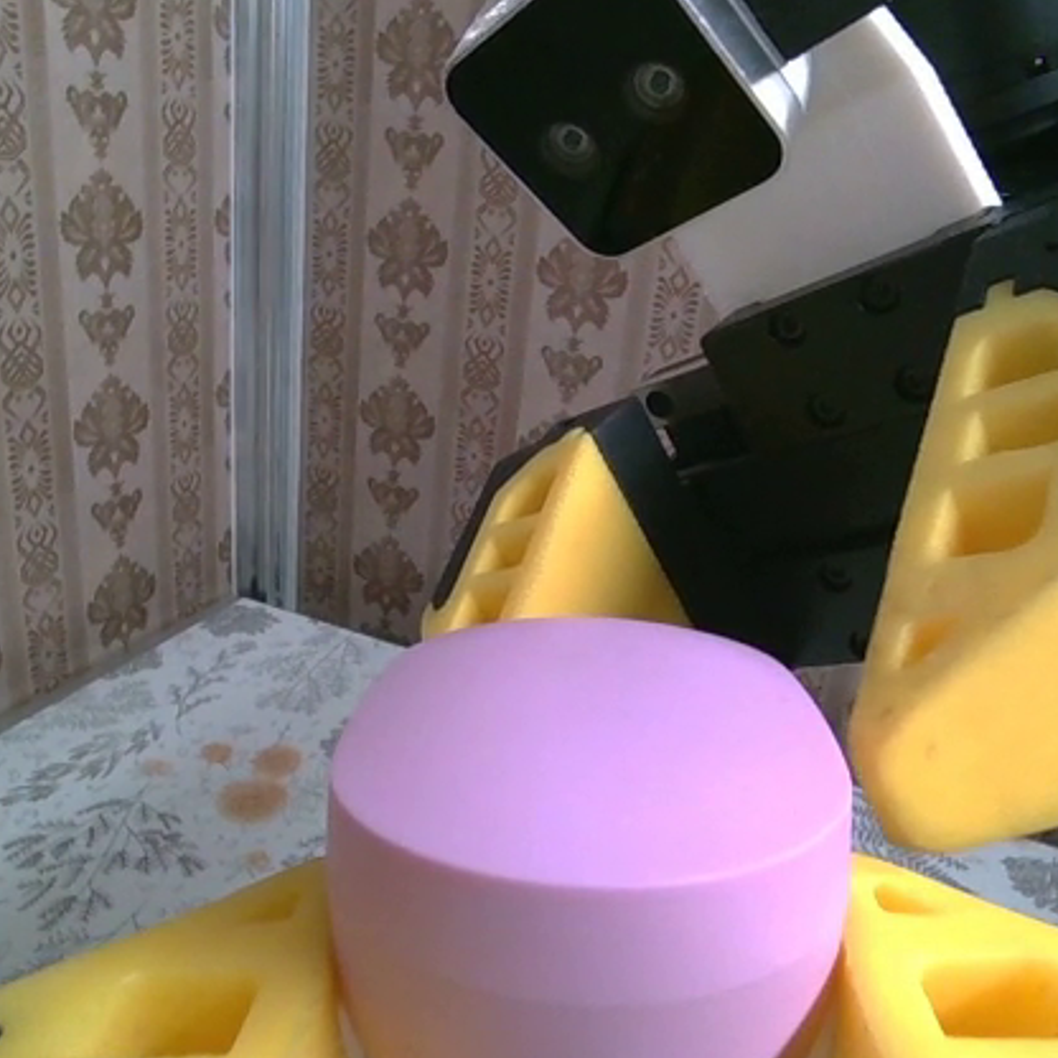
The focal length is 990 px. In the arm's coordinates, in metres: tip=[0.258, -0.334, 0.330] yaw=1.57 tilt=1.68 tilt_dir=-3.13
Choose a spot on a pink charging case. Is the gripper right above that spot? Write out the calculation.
Pink charging case: at (596, 820)
Going straight down, the gripper lands at: (584, 905)
Error right in the image ≈ -0.002 m
Error up in the image ≈ -0.023 m, ignoring height (the point only appears above the landing spot because of the viewpoint)
Image right, in the arm's axes = (cos(yaw), sin(yaw)) = (cos(1.57), sin(1.57)) = (0.001, 1.000)
Image up, in the arm's axes = (-sin(yaw), cos(yaw)) = (-1.000, 0.001)
Move = error right · image right + error up · image up = -0.002 · (0.001, 1.000) + (-0.023) · (-1.000, 0.001) = (0.023, -0.002) m
New position = tip + move = (0.258, -0.334) + (0.023, -0.002) = (0.281, -0.336) m
Length of the move = √(0.023² + (-0.002)²) = 0.023 m
Lined up (within 0.02 m)? 0.023 ≥ 0.02, so no
